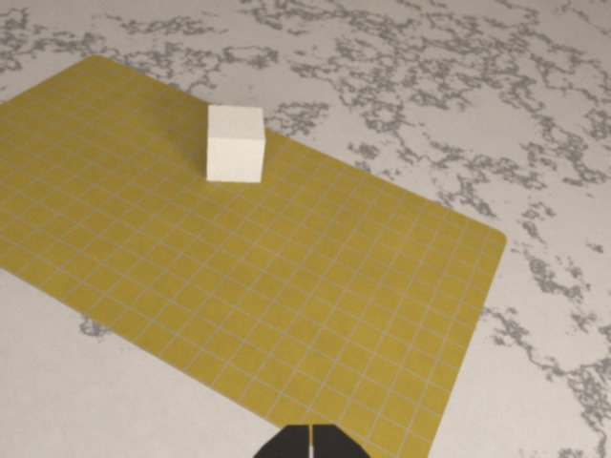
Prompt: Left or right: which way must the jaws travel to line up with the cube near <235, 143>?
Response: Confirmed: left.

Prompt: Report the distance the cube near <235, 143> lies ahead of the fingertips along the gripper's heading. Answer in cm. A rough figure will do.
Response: 23 centimeters from the fingertips.

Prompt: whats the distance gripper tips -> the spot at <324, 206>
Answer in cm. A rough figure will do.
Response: Distance is 25 centimeters.

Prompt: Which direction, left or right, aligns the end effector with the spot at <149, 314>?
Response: Left!

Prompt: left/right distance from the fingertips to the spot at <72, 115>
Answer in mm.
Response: Something like 169 millimeters to the left.

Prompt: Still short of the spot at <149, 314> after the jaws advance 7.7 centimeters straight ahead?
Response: Yes

